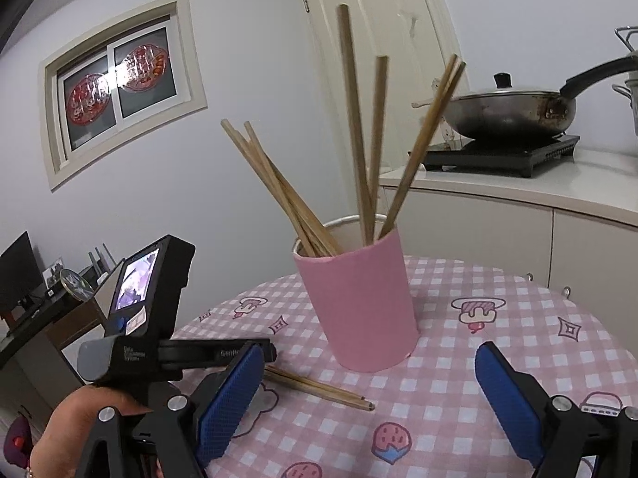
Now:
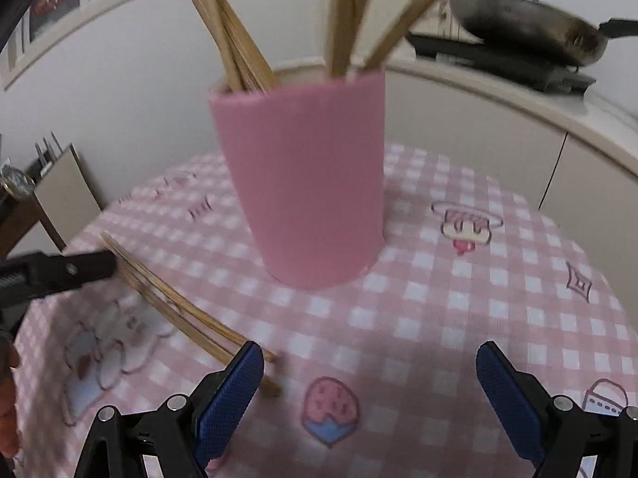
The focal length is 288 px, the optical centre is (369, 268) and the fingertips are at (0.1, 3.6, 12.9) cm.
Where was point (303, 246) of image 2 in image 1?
[365, 343]
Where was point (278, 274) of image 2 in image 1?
[348, 365]
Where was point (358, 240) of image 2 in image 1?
[399, 335]
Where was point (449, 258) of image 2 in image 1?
[466, 337]
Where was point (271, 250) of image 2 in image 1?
[341, 351]
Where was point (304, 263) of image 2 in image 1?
[366, 354]
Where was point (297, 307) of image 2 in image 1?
[363, 384]
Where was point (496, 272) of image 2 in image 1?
[501, 339]
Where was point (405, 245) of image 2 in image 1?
[434, 334]
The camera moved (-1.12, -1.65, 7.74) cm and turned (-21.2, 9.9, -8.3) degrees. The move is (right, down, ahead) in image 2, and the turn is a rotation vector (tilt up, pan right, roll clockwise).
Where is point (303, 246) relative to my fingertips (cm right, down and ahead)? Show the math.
In image 1: (365, 343)
Lens distortion: too large to triangulate
Depth ≈ 13.6 cm
Right of the camera = (x − centre x) × depth ÷ focal length = (303 − 369) × 13.6 ÷ 288 = -3.1 cm
Down from the camera = (y − centre y) × depth ÷ focal length = (246 − 268) × 13.6 ÷ 288 = -1.0 cm
From the fingertips = (right, down, depth) − fingertips = (-3.1, -1.0, 13.6) − (0.1, 3.6, 12.9) = (-3.2, -4.6, 0.7) cm
Would closing now pinch that exact spot? no
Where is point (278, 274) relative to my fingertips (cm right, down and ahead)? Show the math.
In image 1: (348, 365)
Lens distortion: too large to triangulate
Depth ≈ 15.6 cm
Right of the camera ≈ -5.1 cm
Down from the camera ≈ 0.3 cm
From the fingertips = (right, down, depth) − fingertips = (-5.1, 0.3, 15.6) − (0.1, 3.6, 12.9) = (-5.2, -3.3, 2.7) cm
Would closing now pinch that exact spot? no
